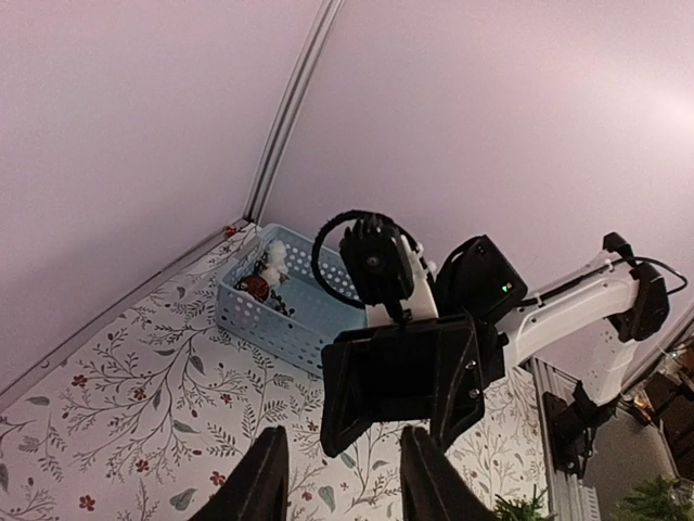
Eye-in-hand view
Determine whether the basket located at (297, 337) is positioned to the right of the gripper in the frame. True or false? false
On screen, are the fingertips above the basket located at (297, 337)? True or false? False.
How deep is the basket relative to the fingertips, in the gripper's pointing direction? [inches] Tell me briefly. Something like 12.7 inches.
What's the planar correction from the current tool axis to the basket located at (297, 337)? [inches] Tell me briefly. Shift 2.4 inches left and 8.4 inches down.
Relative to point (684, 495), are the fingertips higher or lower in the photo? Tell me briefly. The fingertips are higher in the photo.
